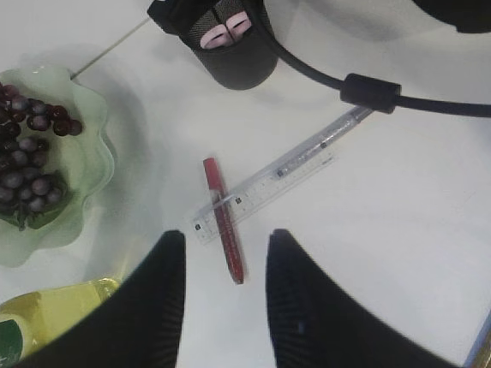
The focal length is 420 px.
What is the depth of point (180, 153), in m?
0.465
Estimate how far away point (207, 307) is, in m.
0.422
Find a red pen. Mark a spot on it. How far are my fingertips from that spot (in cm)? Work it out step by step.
Where the fingertips would meet: at (225, 259), depth ≈ 12.0 cm
Red pen: at (224, 218), depth ≈ 42.7 cm
Ahead = object depth − fingertip depth = 42.7 − 12.0 = 30.7 cm
Right of the fingertips ≈ 0.5 cm
Down from the fingertips ≈ 3.9 cm
Distance = √(ahead² + right² + down²) = √(30.7² + 0.5² + 3.9²) = 31.0 cm
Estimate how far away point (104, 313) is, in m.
0.077
